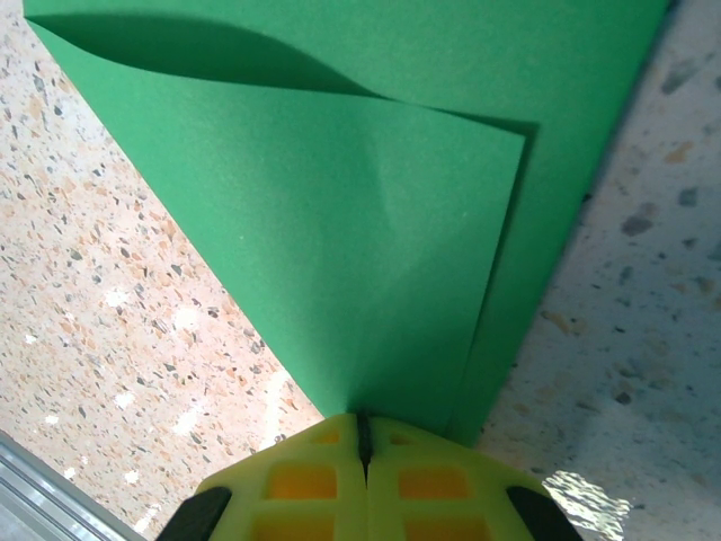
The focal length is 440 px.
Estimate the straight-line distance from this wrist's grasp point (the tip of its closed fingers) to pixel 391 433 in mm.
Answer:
15

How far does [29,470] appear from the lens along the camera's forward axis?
0.712 feet

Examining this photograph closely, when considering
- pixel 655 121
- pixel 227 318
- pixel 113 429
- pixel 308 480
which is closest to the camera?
pixel 655 121

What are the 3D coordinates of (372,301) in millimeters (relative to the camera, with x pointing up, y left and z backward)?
(-4, -2, -74)

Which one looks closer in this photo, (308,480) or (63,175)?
(308,480)

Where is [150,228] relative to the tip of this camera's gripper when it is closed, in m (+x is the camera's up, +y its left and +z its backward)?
(0.045, 0.048, -0.003)

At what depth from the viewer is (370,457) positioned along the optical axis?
0.234 feet

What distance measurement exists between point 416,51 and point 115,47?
0.170ft

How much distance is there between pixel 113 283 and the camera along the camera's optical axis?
112 mm

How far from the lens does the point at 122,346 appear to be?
12.4 cm

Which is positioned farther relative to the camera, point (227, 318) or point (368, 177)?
point (227, 318)

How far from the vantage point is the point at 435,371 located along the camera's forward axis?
0.076 meters

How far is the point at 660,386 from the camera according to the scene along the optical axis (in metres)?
0.062

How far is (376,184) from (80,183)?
7.6cm

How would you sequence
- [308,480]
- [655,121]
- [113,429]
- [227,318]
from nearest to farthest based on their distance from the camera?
[655,121]
[308,480]
[227,318]
[113,429]

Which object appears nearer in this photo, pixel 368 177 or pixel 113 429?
pixel 368 177

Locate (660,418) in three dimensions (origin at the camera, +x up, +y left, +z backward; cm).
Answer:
(-2.1, -4.4, -6.4)

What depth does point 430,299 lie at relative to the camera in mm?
69

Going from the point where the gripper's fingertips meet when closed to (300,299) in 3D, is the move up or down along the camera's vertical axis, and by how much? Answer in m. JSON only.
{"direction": "up", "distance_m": 0.030}

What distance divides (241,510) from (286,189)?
4.6cm

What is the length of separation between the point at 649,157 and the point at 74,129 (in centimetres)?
10.5

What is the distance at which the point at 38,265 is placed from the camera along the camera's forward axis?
0.125 m

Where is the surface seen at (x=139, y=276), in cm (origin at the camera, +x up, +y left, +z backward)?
(0.0, 5.4, -10.6)

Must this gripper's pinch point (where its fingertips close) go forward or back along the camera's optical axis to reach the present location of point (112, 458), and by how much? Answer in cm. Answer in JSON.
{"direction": "forward", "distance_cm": 7.0}

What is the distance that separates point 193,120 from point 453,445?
0.069 m

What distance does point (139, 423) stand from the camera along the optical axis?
14.0 cm

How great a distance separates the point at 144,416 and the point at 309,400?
7.0 cm
